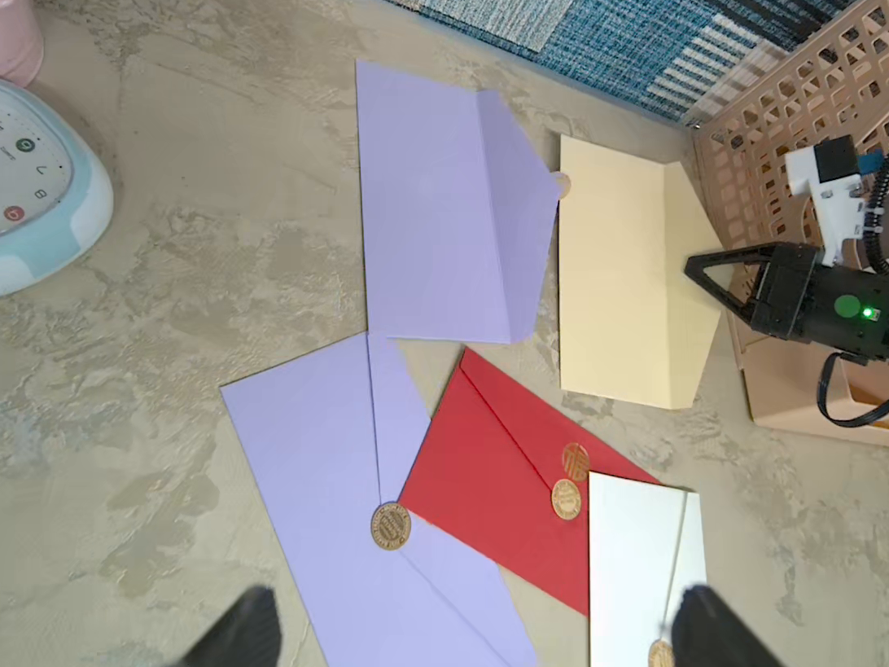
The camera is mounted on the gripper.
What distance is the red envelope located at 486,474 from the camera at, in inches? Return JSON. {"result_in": 14.1}
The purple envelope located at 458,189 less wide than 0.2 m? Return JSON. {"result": true}
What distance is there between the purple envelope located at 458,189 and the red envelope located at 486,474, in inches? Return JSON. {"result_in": 8.1}
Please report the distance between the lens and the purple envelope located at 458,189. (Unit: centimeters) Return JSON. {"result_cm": 43.3}
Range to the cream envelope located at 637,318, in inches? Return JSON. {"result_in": 18.8}
